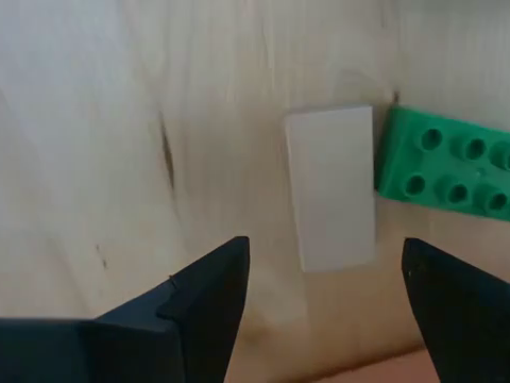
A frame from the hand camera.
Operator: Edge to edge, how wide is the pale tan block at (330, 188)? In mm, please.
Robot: It measures about 40 mm.
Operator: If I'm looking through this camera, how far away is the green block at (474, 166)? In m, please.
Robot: Somewhere near 0.151 m.
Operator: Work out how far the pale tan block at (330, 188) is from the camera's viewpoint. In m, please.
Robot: Estimated at 0.165 m.
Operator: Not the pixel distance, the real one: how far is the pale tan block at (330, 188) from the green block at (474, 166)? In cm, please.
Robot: Close to 6.4 cm.
